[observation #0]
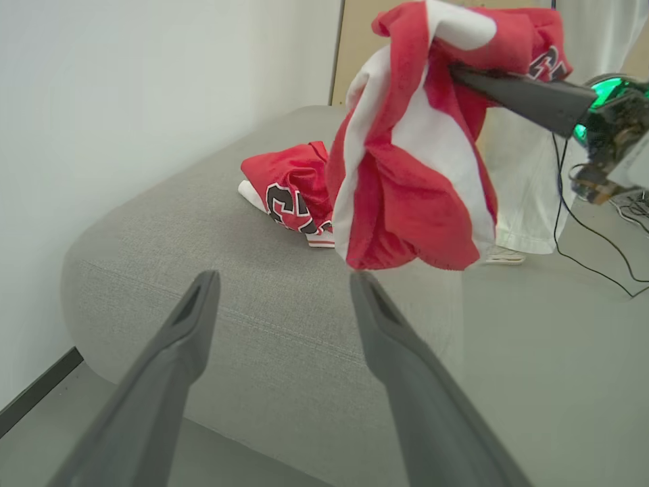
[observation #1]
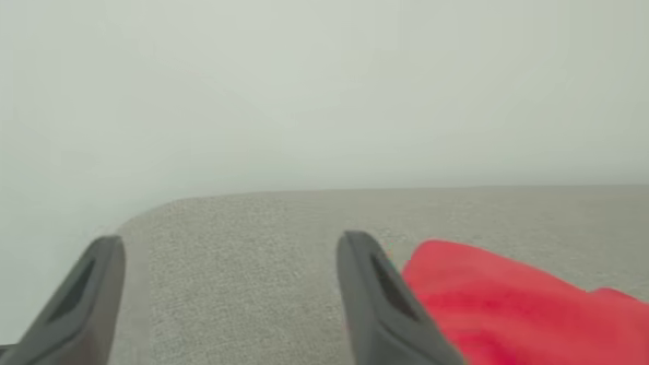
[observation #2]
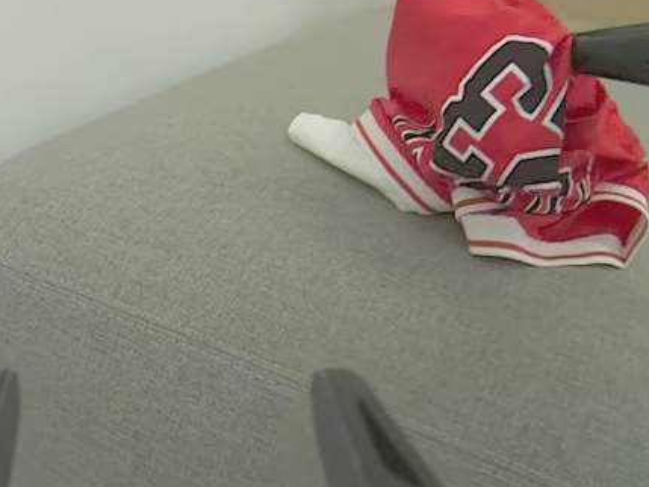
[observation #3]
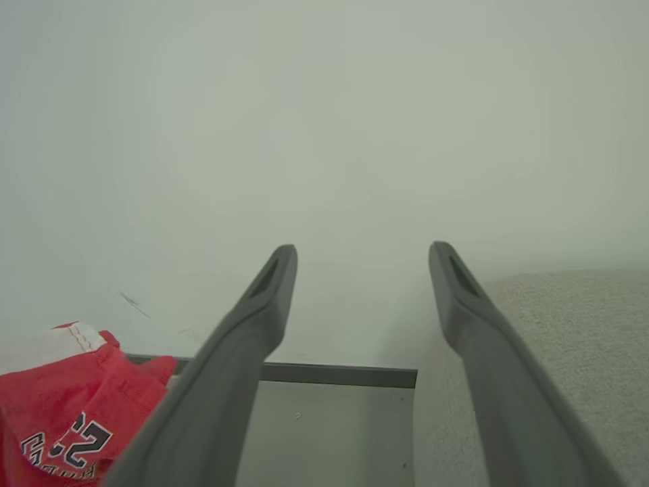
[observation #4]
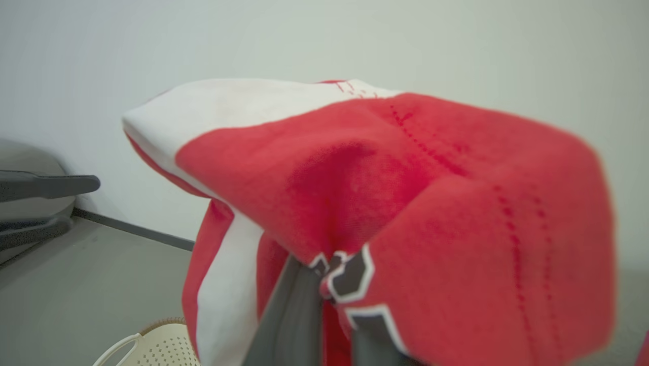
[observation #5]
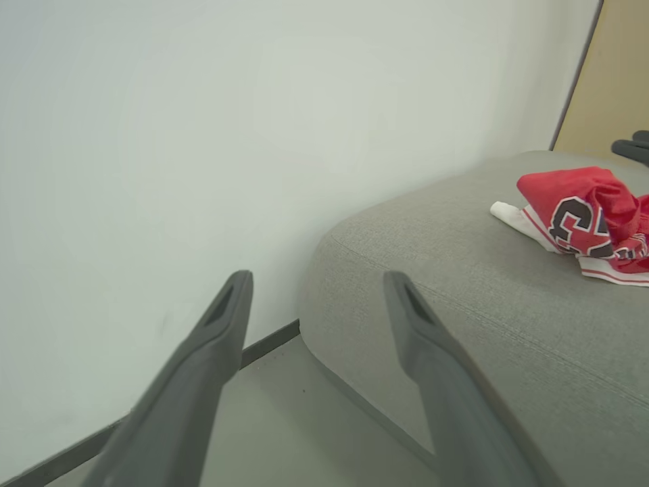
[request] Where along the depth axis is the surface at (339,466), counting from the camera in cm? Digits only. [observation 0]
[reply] 38.2
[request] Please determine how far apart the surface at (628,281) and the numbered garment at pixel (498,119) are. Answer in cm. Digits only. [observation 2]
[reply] 11.5
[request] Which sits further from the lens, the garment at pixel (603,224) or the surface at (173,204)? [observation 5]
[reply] surface at (173,204)
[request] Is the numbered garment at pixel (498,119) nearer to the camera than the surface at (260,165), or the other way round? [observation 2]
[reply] numbered garment at pixel (498,119)
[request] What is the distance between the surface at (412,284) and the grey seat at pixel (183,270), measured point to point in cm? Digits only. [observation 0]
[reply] 27.1
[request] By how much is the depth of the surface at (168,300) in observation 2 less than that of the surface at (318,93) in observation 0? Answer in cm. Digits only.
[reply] 113.5
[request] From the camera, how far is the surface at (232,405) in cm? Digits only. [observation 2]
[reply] 35.7
